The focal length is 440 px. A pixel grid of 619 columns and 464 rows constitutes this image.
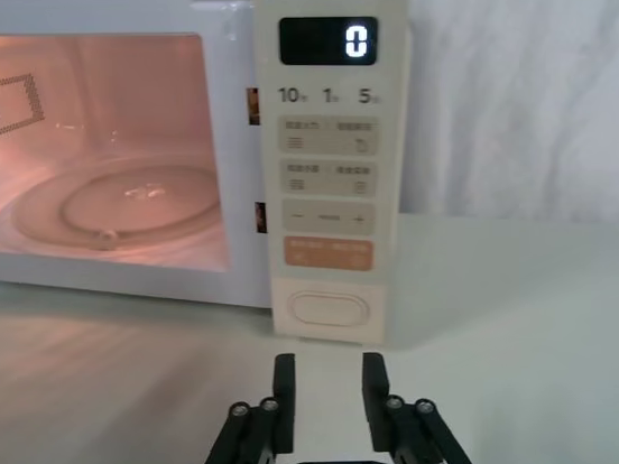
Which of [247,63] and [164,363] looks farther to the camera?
[164,363]

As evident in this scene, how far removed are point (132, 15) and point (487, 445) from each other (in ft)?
1.053

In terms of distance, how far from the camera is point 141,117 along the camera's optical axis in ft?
1.852

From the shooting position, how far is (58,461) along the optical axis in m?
0.257

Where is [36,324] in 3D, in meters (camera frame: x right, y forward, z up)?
(-0.225, 0.361, -0.076)

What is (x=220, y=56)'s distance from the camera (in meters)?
0.242

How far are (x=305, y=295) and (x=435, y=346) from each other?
0.365 feet

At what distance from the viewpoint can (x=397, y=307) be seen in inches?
14.91

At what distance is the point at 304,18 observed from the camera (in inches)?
8.84

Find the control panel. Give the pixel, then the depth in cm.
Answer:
(328, 308), 31.1 cm

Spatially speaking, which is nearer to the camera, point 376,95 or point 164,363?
point 376,95

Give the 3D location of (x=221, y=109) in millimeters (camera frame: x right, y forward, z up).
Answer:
(-52, 257, 72)

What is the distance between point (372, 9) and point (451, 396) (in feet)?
0.799

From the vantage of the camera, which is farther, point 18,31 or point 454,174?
point 454,174

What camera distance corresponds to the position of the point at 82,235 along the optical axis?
39.1 cm

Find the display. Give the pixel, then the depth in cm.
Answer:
[344, 42], 22.7 cm

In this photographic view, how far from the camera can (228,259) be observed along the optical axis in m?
0.354

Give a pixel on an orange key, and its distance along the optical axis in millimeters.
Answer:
[328, 253], 290 millimeters

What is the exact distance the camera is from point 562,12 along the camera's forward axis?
0.481 metres

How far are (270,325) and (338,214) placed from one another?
13.0cm
